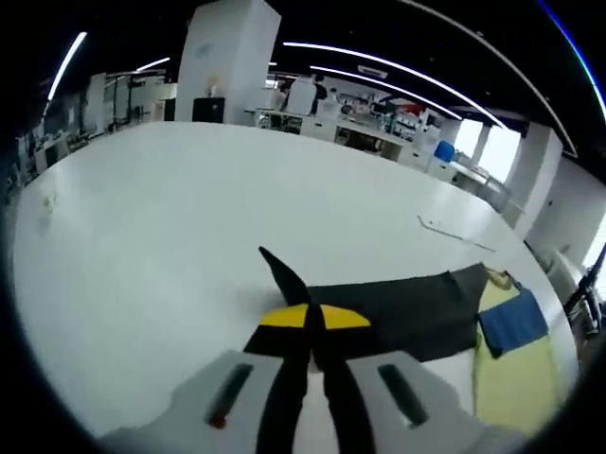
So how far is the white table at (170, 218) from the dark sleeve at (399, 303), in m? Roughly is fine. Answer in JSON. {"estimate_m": 0.35}
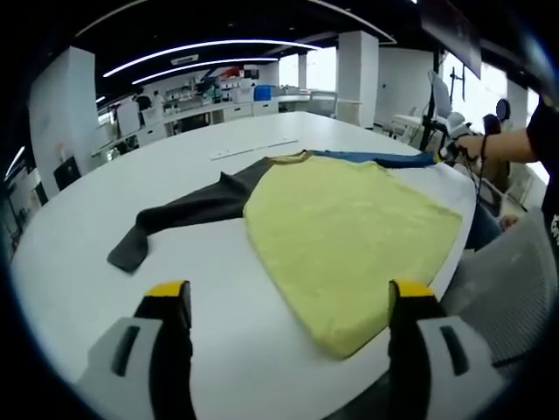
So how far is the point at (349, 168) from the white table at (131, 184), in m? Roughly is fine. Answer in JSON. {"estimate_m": 0.64}
